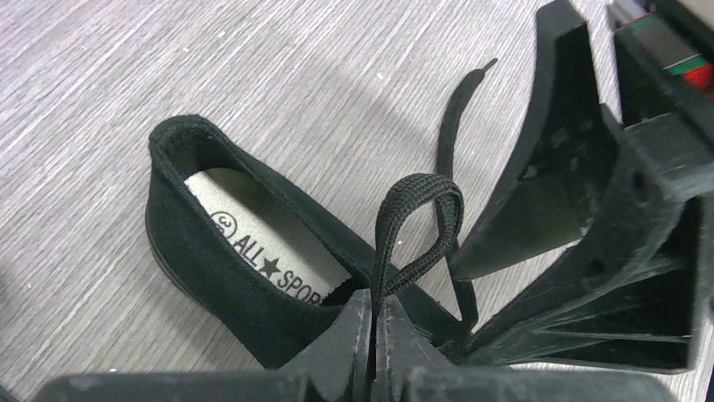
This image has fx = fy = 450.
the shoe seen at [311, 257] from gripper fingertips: 2.1 in
